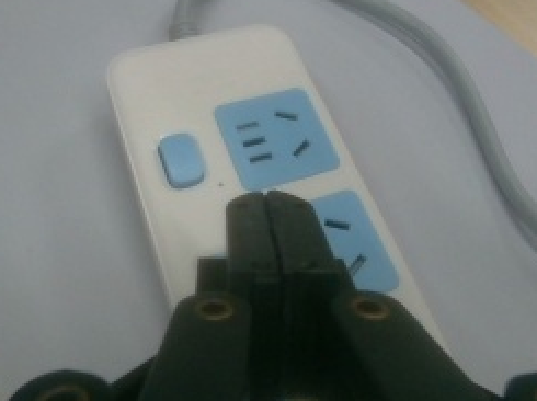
If the camera stays put, does the small blue switch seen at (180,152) need to go right or left to end up horizontally centred?

right

Is the small blue switch narrow enough to fit between fingers that open to 30 millimetres?

yes

Using the wrist camera's axes, express the position of the small blue switch seen at (180,152) relative to the power strip seen at (229,130) as left/right, up/down and forward/back distances. Measure in mm.

16 millimetres to the left / 8 millimetres down / 6 millimetres back

